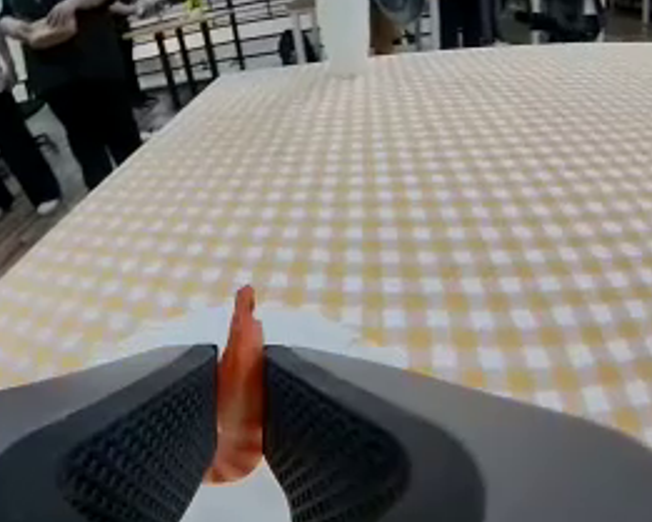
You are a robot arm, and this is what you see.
From the camera's point of view, how much farther is the surface at (313, 183) than the surface at (330, 275) in cm?
7.4 cm.
From the camera's point of view, how much farther is the surface at (36, 201) than the orange shrimp at (236, 388) in cm?
156.0 cm.
From the camera's point of view, how much farther is the surface at (425, 88) than the surface at (363, 263) in cm?
22.8 cm.
From the camera's point of view, how much farther is the surface at (470, 228) than the surface at (405, 360) in cm?
6.1 cm.
How far are the surface at (330, 275) and the orange shrimp at (236, 388) from each other in cm?
Somewhere around 10.4 cm.
